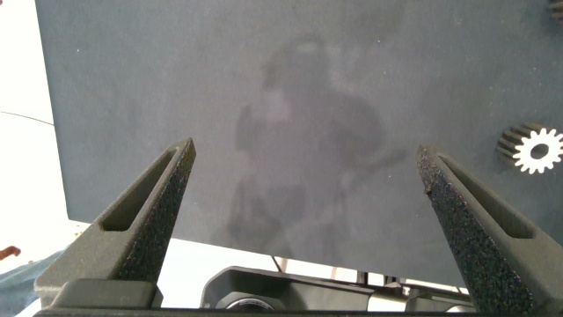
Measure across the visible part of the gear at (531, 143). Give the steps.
True size ≈ 4.2 cm
Opposite edges: (523, 171), (537, 125)
Size in the image = √((537 - 523)² + (171 - 125)²) = 48 px
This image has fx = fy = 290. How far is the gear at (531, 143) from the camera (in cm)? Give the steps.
Distance = focal length × true size / size in the image = 290 × 4.2 / 48 = 25.4 cm
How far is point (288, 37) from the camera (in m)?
0.26
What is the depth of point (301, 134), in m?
0.29
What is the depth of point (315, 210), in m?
0.32
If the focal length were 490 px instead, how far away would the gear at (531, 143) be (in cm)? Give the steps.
Distance = focal length × true size / size in the image = 490 × 4.2 / 48 = 42.9 cm
